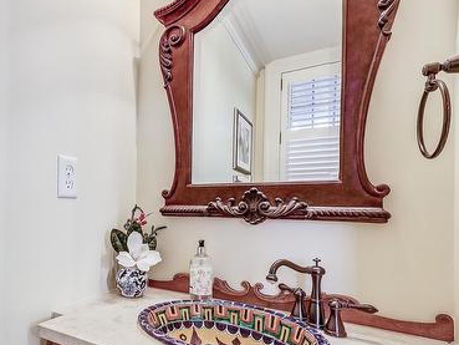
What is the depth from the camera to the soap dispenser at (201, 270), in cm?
95.9
